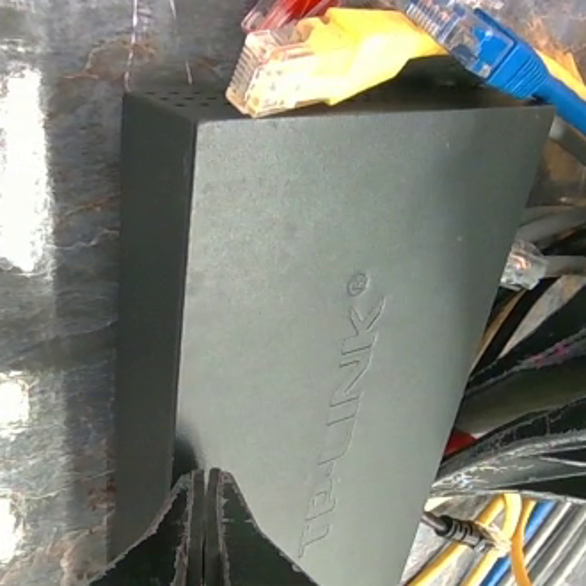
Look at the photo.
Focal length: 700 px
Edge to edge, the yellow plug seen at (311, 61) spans 1.5 centimeters.
